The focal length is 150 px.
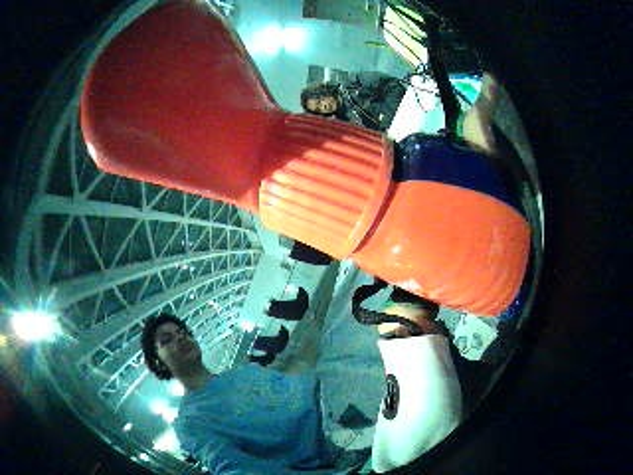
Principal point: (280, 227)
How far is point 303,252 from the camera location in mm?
2663

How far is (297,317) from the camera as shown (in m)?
3.091

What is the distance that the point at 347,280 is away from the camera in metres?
0.416
